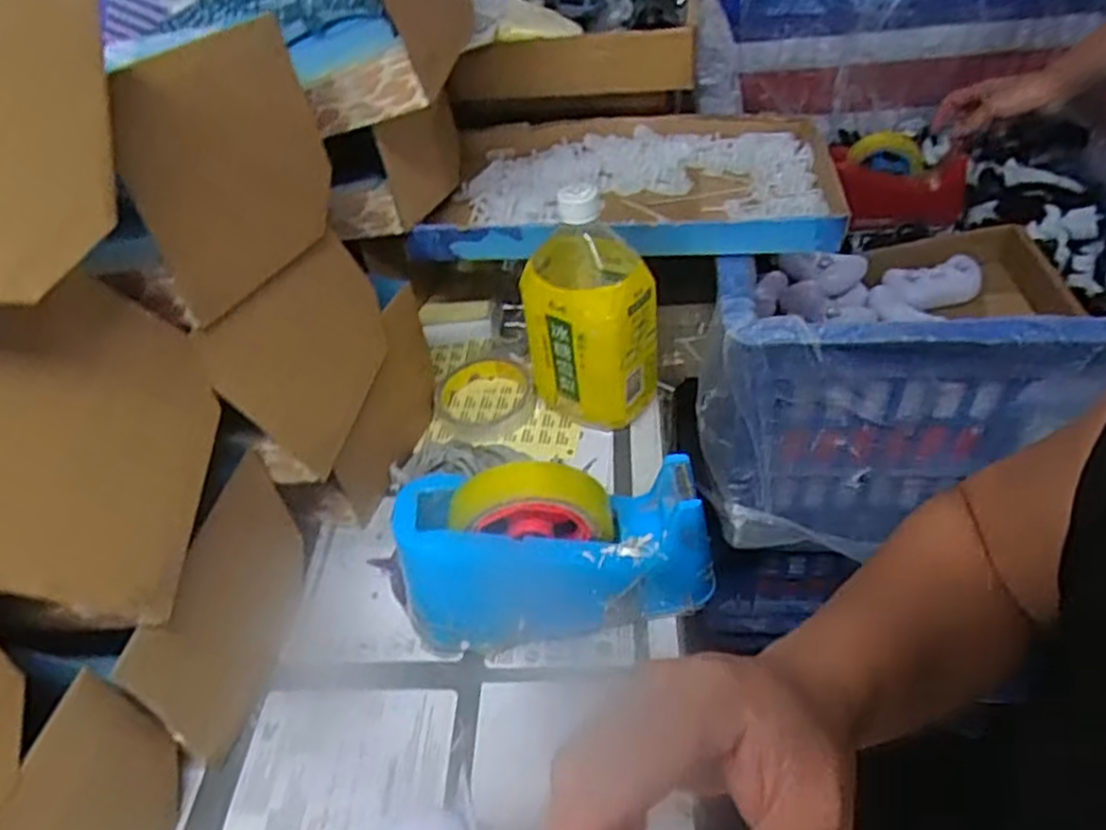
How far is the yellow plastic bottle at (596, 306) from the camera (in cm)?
58.2
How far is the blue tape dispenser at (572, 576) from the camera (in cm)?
46.7
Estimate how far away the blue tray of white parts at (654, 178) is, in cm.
67.1
